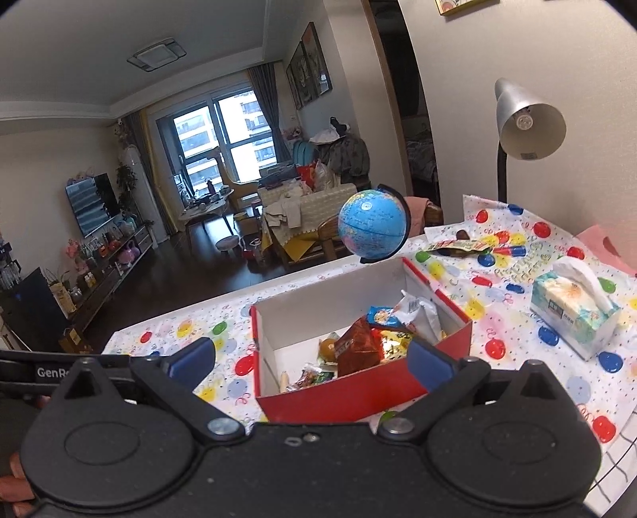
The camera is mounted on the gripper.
Input: Need depth of point column 254, row 257 from the camera.
Output: 2.80 m
Input: Now find how far point column 187, row 193 is from point column 271, row 245.
Output: 3.10 m
Input: Not the pixel distance, the real one: how far is point column 254, row 257 from point column 399, row 212?
Output: 2.36 m
Input: Point column 301, row 154 or point column 187, row 193: which one is nearer the camera?
Output: point column 301, row 154
Input: What's the distance to point column 97, row 340 from the camera position?
Output: 2.16 m
